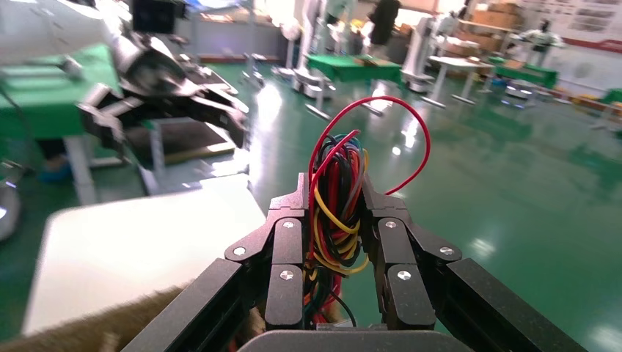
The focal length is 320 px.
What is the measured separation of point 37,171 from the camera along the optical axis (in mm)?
2187

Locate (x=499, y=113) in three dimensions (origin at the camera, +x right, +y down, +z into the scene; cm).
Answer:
(321.6, -114.9, 550.5)

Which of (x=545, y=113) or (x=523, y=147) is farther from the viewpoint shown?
(x=545, y=113)

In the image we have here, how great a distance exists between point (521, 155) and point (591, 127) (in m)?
2.81

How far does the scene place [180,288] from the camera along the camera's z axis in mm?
448

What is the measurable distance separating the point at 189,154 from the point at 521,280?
2.13m

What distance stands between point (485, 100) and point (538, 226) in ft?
14.46

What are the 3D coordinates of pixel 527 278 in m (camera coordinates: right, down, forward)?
(1.332, 0.616, 1.978)

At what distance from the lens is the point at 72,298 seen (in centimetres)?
70.7

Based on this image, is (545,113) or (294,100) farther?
(545,113)

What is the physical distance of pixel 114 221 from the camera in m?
0.94

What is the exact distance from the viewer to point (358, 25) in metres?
4.68

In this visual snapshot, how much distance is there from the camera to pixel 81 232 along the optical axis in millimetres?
880

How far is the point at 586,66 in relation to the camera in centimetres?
569.8

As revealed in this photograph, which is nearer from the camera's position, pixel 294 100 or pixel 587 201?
pixel 587 201

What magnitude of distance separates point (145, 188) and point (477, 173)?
300.2 centimetres

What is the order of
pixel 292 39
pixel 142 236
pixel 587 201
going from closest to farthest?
pixel 142 236, pixel 587 201, pixel 292 39

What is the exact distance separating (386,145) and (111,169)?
8.533 feet

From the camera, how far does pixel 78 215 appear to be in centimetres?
94.1

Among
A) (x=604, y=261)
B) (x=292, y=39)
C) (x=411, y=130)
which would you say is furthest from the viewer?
(x=292, y=39)

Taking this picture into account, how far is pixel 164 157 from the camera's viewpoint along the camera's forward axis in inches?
68.95

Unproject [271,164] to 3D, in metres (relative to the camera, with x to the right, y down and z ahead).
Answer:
(-0.367, -0.130, 2.777)

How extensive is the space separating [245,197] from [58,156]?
6.130 feet
